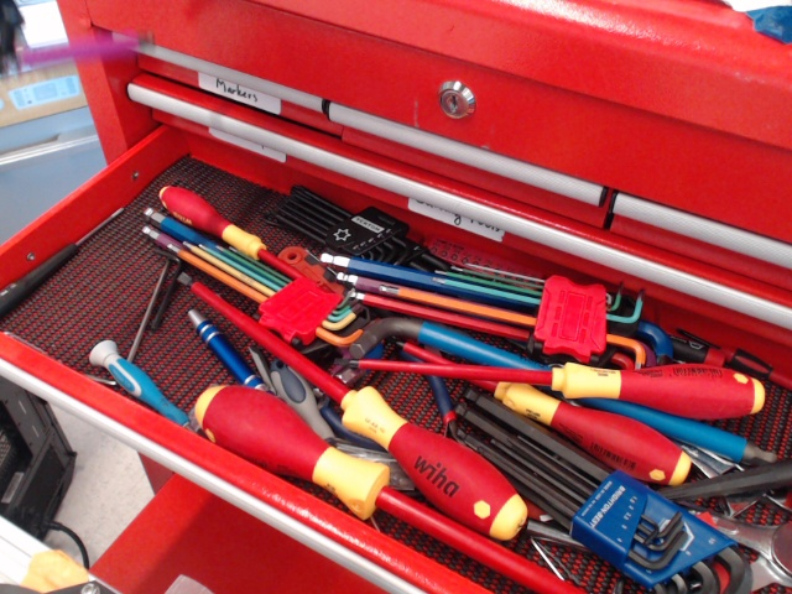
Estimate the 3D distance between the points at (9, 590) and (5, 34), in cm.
22.2
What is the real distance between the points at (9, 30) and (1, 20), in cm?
0.7
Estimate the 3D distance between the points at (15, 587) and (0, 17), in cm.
22.3
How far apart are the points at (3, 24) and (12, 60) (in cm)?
1.8
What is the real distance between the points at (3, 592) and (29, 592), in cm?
0.9
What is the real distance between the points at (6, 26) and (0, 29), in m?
0.006
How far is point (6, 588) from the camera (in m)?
0.26
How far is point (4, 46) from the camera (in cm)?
32.0
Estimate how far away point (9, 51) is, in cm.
32.3
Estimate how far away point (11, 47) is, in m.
0.32
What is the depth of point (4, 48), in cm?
32.1
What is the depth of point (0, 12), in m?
0.31
